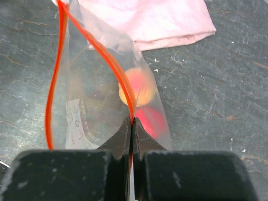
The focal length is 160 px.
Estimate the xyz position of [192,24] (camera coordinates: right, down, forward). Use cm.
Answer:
(13.8, -17.9, 38.2)

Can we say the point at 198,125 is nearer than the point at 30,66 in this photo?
No

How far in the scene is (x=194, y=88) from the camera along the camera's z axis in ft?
1.335

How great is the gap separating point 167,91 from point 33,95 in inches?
11.73

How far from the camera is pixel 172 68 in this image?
39.8 cm

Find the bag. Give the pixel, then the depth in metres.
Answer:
[90,100], 0.363 metres

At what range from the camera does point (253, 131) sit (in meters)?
0.433

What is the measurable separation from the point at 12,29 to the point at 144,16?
283 mm

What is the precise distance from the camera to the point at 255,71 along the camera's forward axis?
0.439 meters

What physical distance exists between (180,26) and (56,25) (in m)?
0.279

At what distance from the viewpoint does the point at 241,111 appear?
1.405 feet

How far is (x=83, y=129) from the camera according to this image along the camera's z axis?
0.359 meters

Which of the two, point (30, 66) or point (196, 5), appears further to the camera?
point (196, 5)

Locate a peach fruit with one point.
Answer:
(140, 88)

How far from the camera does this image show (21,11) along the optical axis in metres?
0.344

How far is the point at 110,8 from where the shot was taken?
1.191 feet

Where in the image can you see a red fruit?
(151,119)

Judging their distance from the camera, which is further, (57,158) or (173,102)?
(173,102)

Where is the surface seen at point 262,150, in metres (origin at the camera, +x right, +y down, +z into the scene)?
(0.346, 0.134, 0.436)

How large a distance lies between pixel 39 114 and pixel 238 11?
56.1cm
